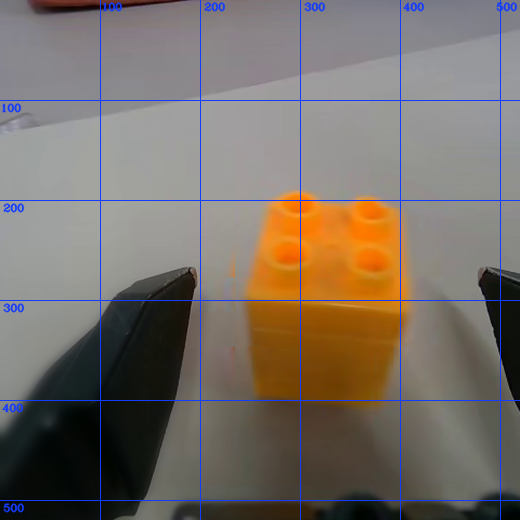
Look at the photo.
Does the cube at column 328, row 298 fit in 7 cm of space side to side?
Yep
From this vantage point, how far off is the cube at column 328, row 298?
About 8.2 cm
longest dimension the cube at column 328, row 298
About 4.8 cm
